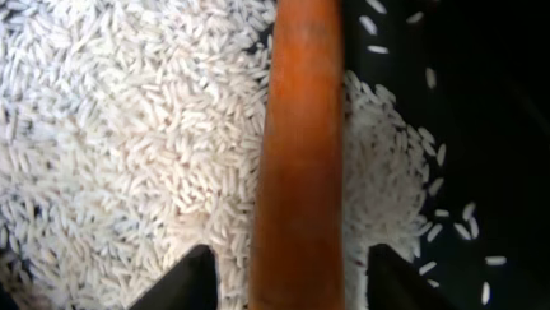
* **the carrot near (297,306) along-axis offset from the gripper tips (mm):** 6
